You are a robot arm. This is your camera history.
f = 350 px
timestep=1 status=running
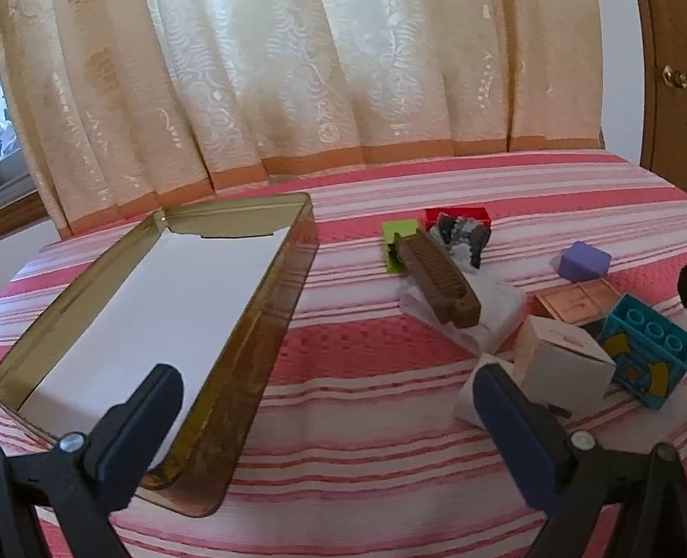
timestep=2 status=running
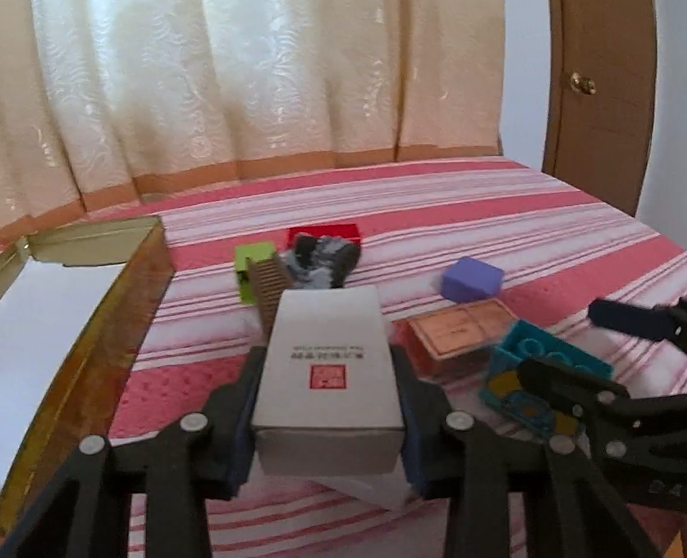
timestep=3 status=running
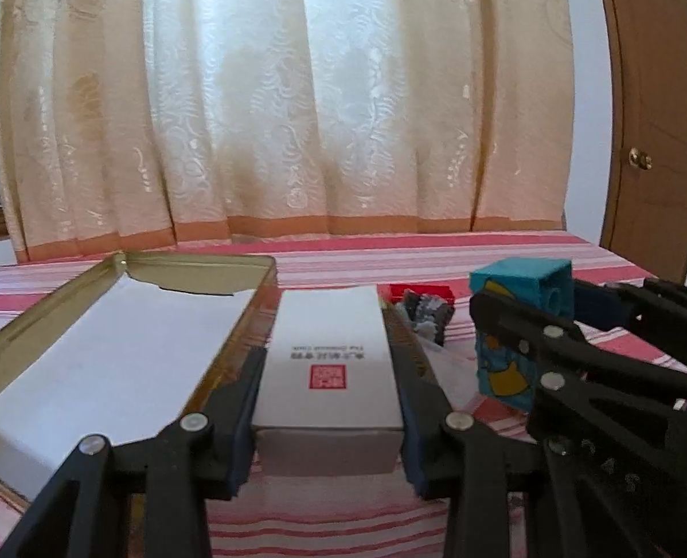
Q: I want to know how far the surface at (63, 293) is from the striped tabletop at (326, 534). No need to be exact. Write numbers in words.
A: Three hundred two millimetres
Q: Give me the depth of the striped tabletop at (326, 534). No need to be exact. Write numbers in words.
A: One hundred thirty-four millimetres
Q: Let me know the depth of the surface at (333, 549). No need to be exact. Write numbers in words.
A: One hundred twenty-six millimetres
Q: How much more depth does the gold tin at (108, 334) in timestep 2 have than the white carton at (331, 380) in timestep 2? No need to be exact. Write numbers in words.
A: Seventy-one millimetres
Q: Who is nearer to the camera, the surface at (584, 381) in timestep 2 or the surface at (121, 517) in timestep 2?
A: The surface at (121, 517) in timestep 2
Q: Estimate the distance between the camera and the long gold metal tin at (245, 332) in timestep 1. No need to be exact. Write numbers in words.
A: One hundred eighty-five millimetres
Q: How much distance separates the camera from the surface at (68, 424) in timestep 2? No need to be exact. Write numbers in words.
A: One hundred nineteen millimetres
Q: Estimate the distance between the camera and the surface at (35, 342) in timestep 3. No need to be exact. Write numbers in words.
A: Two hundred twelve millimetres
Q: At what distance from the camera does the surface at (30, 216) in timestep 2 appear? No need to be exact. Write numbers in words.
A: Three hundred sixty-nine millimetres
